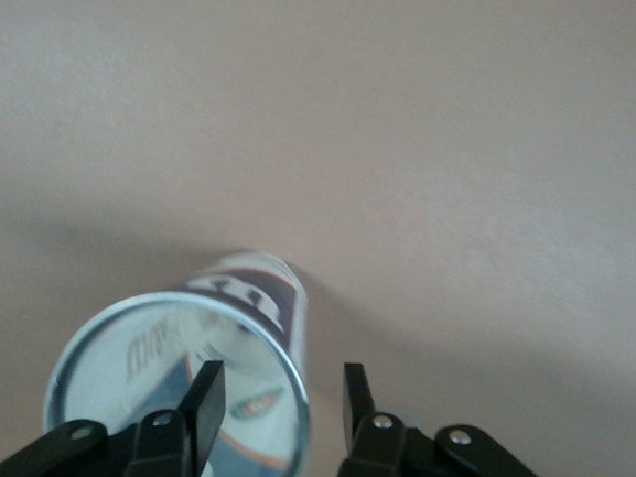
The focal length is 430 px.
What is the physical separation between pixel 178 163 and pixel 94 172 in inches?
2.53

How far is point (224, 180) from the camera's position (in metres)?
0.33

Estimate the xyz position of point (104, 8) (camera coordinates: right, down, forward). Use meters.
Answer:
(-0.161, -0.173, 0.316)

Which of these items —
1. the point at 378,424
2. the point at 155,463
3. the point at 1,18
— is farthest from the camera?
the point at 1,18

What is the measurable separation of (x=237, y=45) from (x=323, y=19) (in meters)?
0.07

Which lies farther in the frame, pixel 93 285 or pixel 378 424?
pixel 93 285

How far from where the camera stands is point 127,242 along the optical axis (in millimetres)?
324

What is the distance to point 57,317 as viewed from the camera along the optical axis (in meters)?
0.32

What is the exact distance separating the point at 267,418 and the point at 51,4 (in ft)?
1.10

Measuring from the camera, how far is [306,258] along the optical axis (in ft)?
1.08

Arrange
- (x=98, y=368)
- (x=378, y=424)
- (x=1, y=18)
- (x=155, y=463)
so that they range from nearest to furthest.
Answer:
(x=155, y=463), (x=378, y=424), (x=98, y=368), (x=1, y=18)

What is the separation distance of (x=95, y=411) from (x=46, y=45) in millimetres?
291

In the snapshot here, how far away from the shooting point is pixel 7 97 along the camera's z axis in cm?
31.6

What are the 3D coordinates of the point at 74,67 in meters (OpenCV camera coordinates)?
(-0.184, -0.129, 0.317)

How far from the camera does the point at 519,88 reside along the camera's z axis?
0.33m

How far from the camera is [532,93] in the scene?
330mm

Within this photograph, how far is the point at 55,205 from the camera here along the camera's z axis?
1.052 ft

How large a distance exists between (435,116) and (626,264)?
0.628 feet

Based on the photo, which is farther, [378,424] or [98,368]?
[98,368]

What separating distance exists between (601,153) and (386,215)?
175 millimetres

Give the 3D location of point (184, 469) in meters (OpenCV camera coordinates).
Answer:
(-0.030, 0.053, 0.096)

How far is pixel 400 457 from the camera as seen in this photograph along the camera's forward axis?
10.2 centimetres
